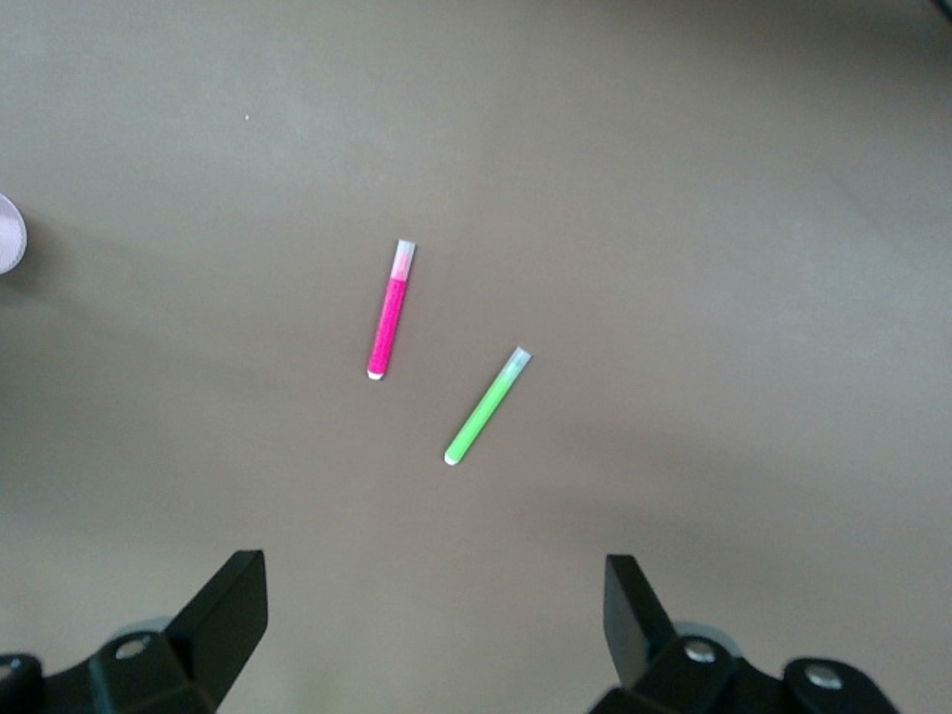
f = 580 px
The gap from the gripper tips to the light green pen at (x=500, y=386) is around 38 cm.
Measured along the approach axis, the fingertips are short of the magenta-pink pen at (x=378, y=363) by 39 cm.
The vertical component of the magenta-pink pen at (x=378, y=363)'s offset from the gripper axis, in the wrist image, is 1 cm up.
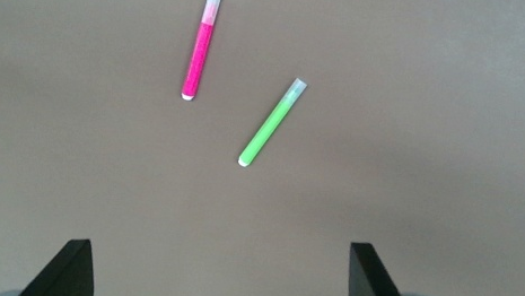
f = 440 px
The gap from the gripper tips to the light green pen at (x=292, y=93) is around 39 cm.
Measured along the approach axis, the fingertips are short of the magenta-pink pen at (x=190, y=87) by 39 cm.
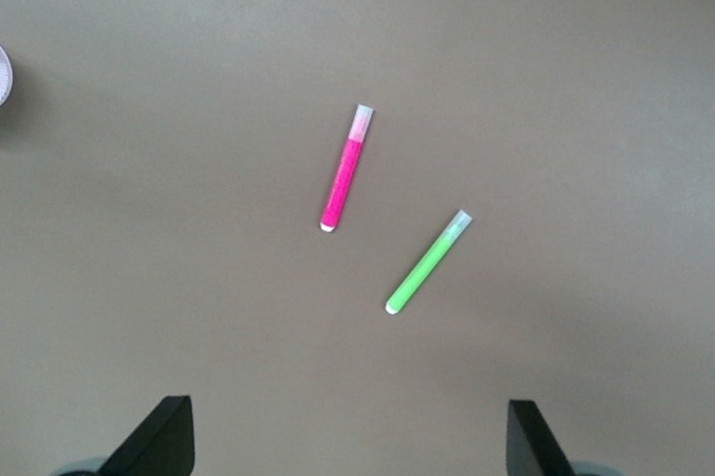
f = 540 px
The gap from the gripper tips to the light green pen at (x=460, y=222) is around 40 cm.
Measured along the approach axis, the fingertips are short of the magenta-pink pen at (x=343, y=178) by 39 cm.
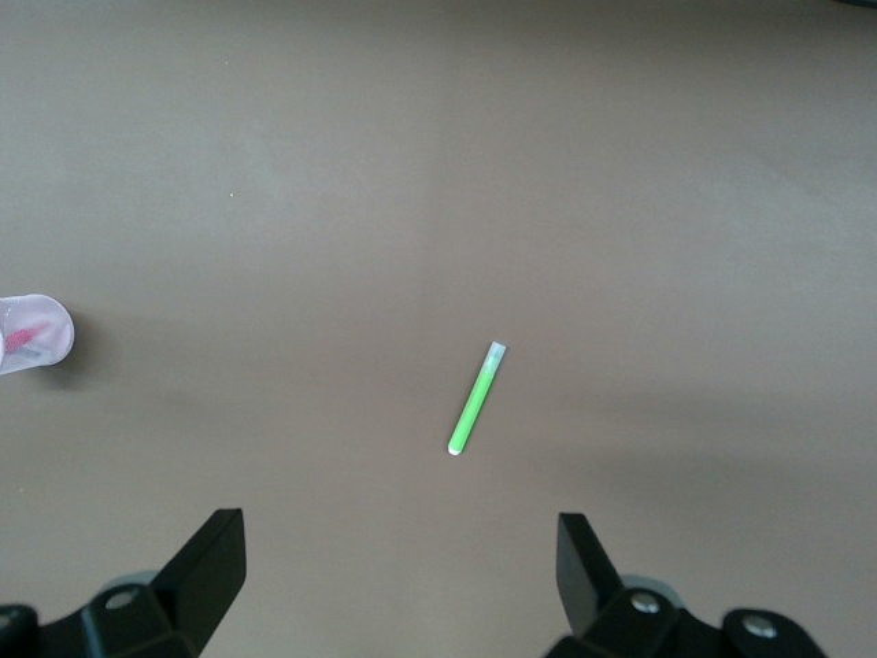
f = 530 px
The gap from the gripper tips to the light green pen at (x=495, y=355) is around 41 cm.
